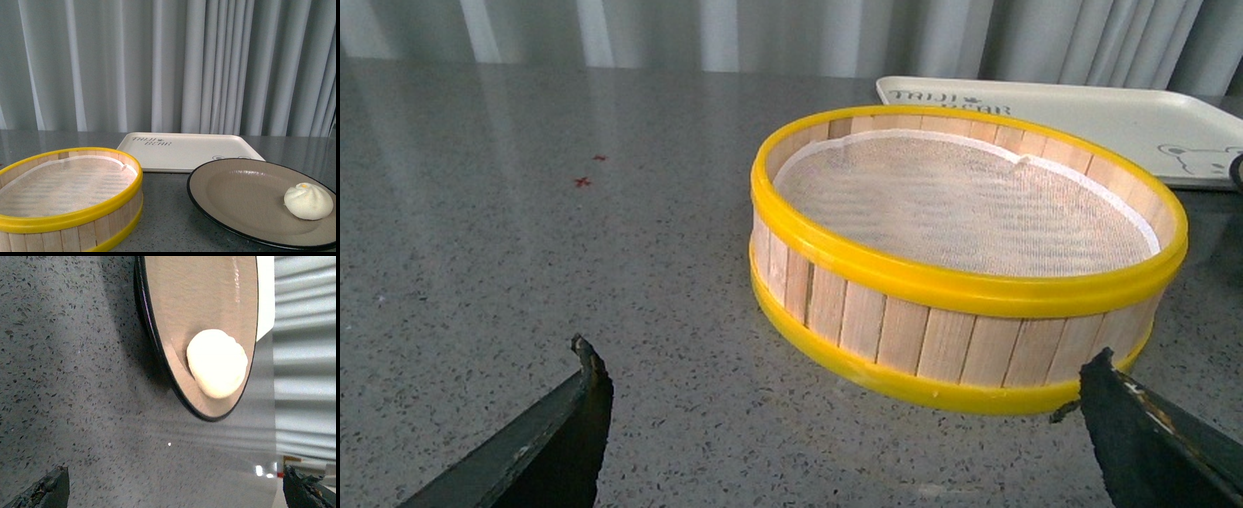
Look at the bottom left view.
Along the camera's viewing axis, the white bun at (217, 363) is 20 cm out.
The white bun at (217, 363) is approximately 5 cm in width.
